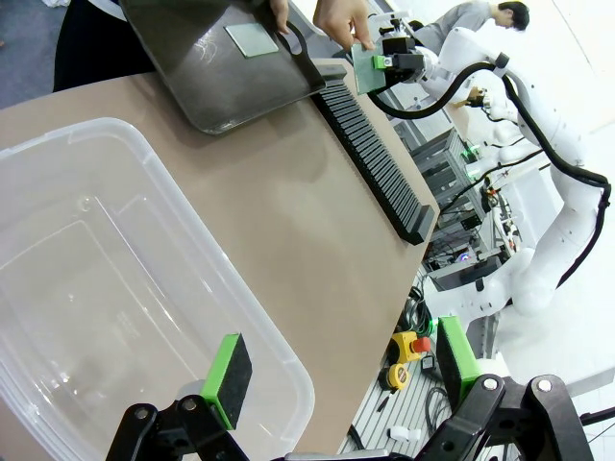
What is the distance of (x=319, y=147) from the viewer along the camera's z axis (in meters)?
0.717

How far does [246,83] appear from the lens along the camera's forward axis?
571 millimetres

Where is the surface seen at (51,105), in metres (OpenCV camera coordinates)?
(-0.307, -0.157, 0.317)

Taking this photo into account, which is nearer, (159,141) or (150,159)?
(150,159)

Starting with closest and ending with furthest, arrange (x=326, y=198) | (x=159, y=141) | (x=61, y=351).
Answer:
(x=61, y=351) < (x=159, y=141) < (x=326, y=198)

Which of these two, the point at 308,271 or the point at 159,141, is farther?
the point at 308,271

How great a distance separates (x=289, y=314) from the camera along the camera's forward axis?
47.4cm

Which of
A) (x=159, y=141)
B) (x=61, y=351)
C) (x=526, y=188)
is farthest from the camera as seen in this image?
(x=526, y=188)

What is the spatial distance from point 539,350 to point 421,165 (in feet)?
7.785

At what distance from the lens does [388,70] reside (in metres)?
0.628

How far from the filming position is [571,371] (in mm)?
2552

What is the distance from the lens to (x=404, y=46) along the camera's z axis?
589 mm

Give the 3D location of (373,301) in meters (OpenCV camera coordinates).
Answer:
(0.126, 0.125, 0.648)

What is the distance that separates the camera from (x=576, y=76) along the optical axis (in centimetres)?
280.5

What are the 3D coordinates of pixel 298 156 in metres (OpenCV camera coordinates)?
(-0.017, -0.150, 0.645)

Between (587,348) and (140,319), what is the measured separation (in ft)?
12.354

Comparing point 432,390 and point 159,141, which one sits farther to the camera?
point 432,390

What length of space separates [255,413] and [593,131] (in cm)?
440.6

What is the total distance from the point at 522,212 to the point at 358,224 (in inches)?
87.48

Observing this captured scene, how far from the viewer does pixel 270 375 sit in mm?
332

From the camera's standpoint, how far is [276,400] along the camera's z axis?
0.329 meters

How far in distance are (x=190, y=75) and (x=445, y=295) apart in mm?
909

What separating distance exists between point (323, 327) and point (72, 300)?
0.354 metres
